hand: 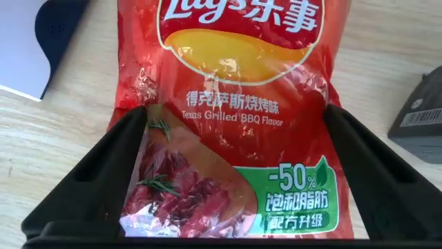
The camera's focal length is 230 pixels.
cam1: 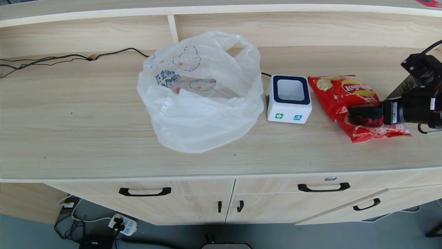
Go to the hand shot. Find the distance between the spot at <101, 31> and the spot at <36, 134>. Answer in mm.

~90 mm

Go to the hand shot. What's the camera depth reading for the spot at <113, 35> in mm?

~173 mm

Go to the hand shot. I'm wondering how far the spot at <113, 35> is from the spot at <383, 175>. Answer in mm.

~189 mm

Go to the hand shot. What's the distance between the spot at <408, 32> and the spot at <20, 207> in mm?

~324 mm

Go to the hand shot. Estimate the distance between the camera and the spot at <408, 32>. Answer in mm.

~181 mm

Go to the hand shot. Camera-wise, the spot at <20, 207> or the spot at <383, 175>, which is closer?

the spot at <383, 175>

